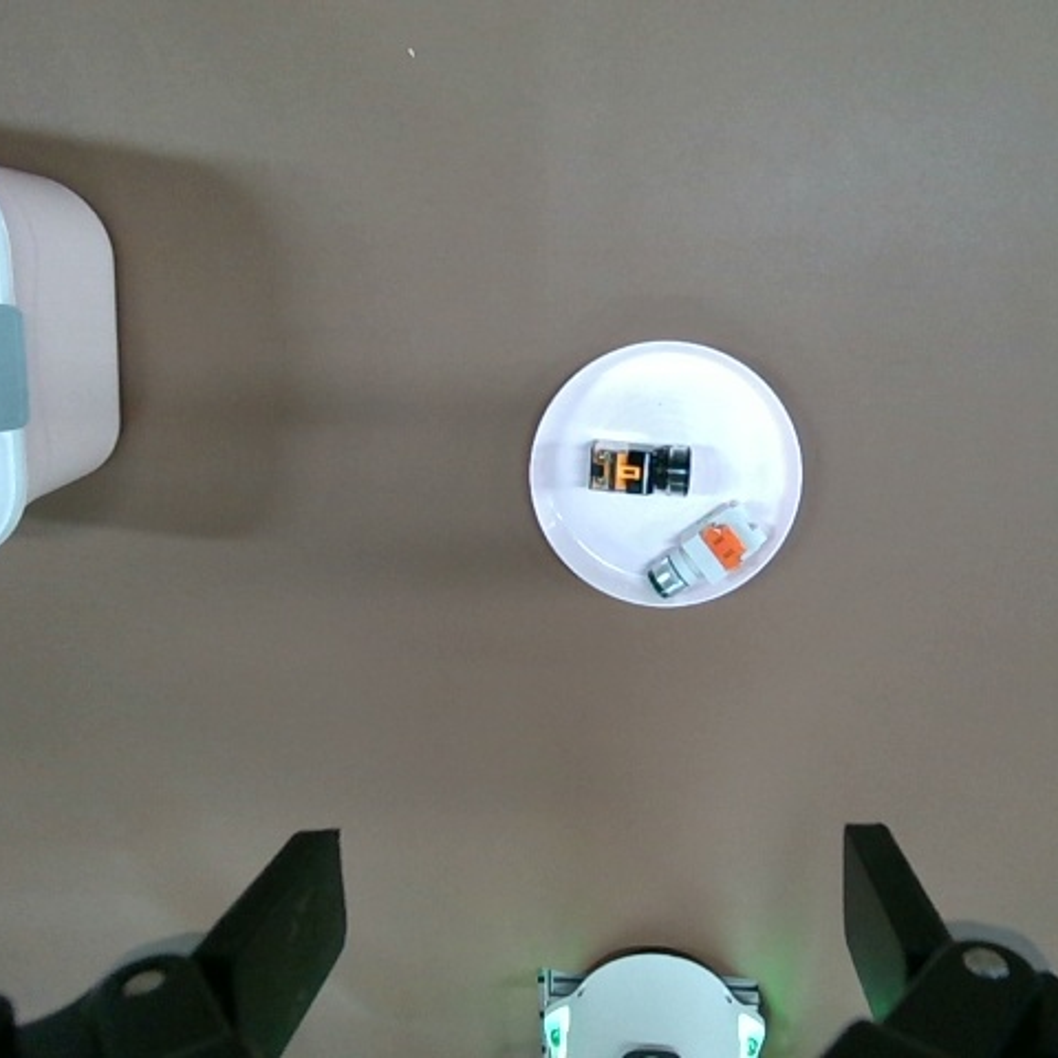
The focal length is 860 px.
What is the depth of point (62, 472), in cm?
52.5
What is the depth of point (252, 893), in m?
0.13
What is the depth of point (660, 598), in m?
0.60
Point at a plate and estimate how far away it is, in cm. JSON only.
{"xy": [651, 391], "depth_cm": 57.5}
